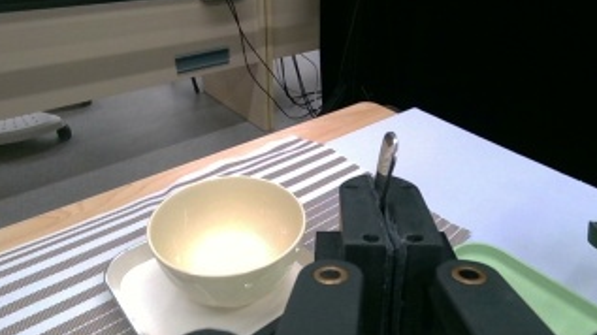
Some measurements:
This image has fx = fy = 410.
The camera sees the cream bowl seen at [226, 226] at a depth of 37.3 centimetres.
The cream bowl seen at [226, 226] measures 11.5 centimetres across.
